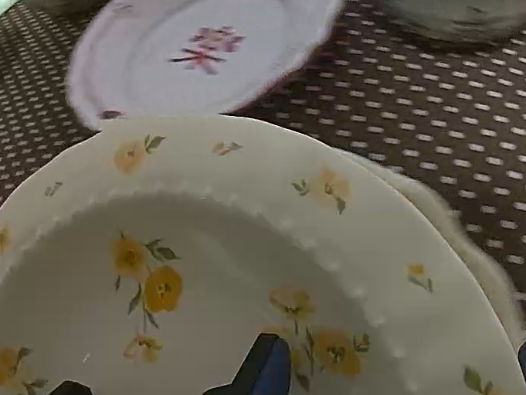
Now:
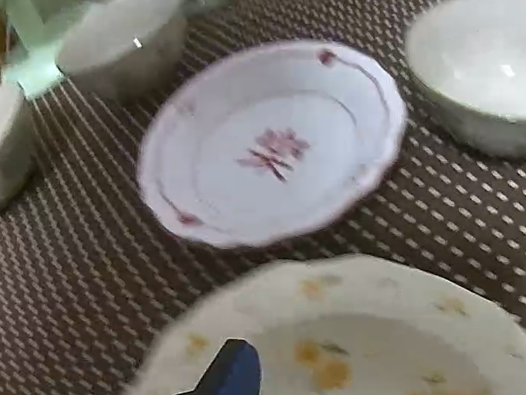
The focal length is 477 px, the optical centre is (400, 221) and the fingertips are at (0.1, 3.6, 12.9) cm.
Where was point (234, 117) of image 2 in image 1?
[171, 17]
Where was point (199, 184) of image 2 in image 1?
[131, 84]
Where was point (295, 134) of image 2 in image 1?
[230, 29]
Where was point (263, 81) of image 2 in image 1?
out of view
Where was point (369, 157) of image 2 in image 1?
[298, 41]
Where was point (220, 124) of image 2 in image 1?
[157, 26]
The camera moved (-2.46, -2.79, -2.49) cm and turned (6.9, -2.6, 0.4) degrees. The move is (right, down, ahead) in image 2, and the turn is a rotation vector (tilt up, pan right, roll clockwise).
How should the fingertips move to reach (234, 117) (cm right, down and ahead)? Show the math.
In image 1: (171, 17)
Lens distortion: too large to triangulate
Depth ≈ 32.2 cm
Right of the camera ≈ -11.9 cm
Down from the camera ≈ -7.5 cm
From the fingertips = (right, down, depth) - fingertips = (-11.9, -7.5, 32.2) - (0.1, 3.6, 12.9) = (-12.0, -11.1, 19.3) cm
If I closed now, would that point be between the fingertips? no
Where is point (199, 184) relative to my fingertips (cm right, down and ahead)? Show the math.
In image 1: (131, 84)
Lens distortion: too large to triangulate
Depth ≈ 29.2 cm
Right of the camera ≈ -13.2 cm
Down from the camera ≈ -2.4 cm
From the fingertips = (right, down, depth) - fingertips = (-13.2, -2.4, 29.2) - (0.1, 3.6, 12.9) = (-13.3, -6.0, 16.3) cm
If I closed now, would that point be between the fingertips? no
